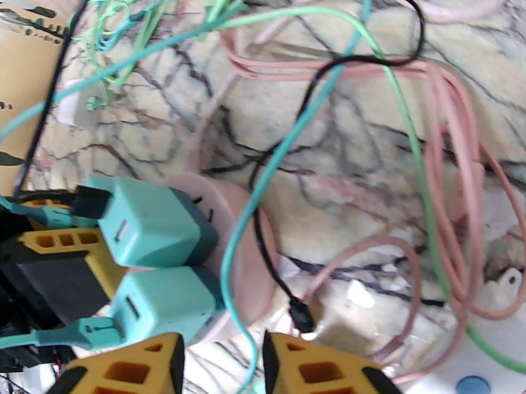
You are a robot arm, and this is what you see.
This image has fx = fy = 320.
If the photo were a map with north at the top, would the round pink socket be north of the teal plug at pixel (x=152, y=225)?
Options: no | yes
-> no
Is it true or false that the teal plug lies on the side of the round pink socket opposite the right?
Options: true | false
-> true
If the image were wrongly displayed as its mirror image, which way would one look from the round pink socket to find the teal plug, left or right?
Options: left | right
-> right
